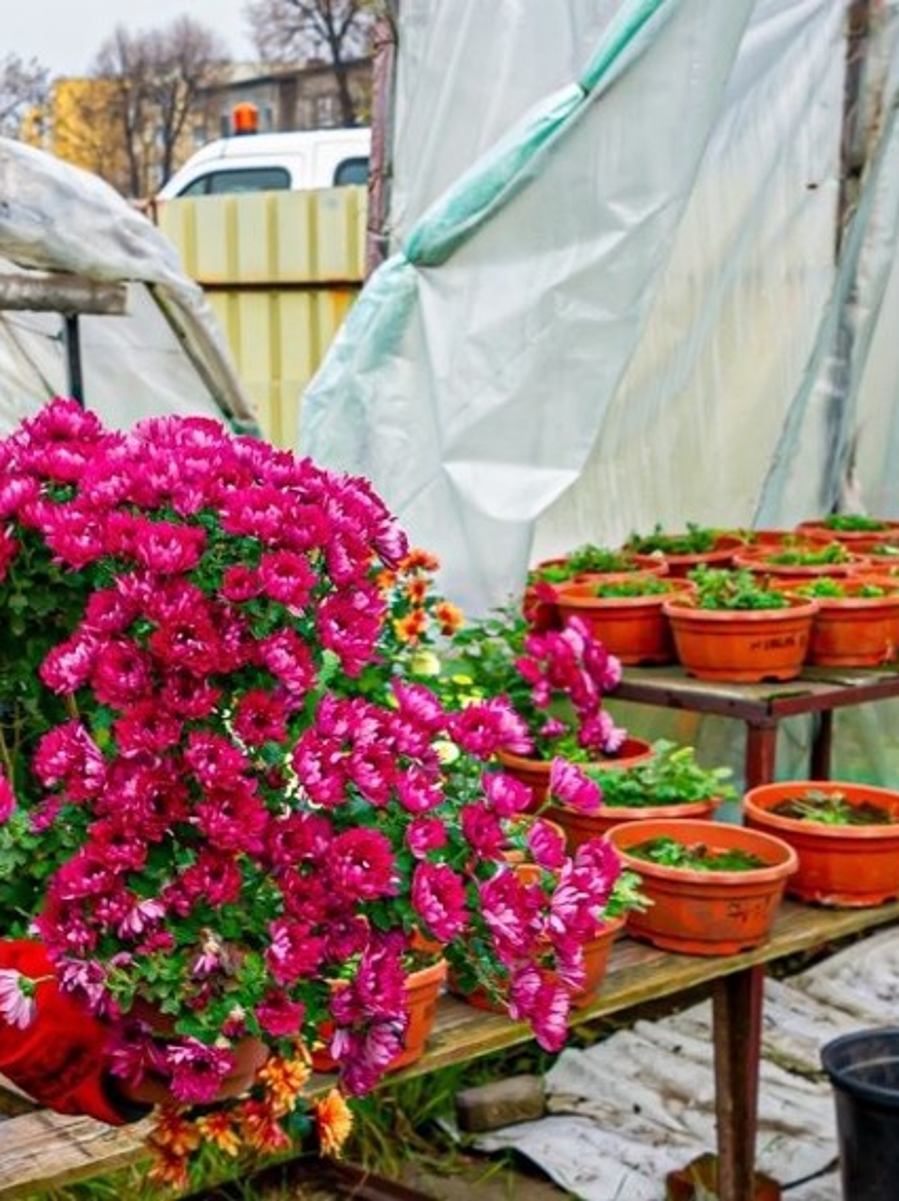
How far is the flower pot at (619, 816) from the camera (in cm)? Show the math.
Edges: (541, 813), (722, 804)
Real span ≈ 39.1 cm
Apparent span = sqrt((722 - 541)^2 + (813 - 804)^2) = 181 px
Focal length ≈ 1830 px
Distance = focal length * real span / apparent span = 1830 * 39.1 / 181 = 395.3 cm
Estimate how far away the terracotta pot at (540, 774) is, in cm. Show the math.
Edges: (504, 770), (651, 748)
Real span ≈ 32.9 cm
Apparent span = sqrt((651 - 504)^2 + (770 - 748)^2) = 149 px
Distance = focal length * real span / apparent span = 1830 * 32.9 / 149 = 404.1 cm
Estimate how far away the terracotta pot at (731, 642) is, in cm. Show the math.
Edges: (664, 612), (816, 612)
Real span ≈ 35.2 cm
Apparent span = 816 - 664 = 152 px
Distance = focal length * real span / apparent span = 1830 * 35.2 / 152 = 423.8 cm
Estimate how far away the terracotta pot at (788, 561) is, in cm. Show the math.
Edges: (733, 563), (859, 560)
Real span ≈ 32.9 cm
Apparent span = sqrt((859 - 733)^2 + (563 - 560)^2) = 126 px
Distance = focal length * real span / apparent span = 1830 * 32.9 / 126 = 477.8 cm
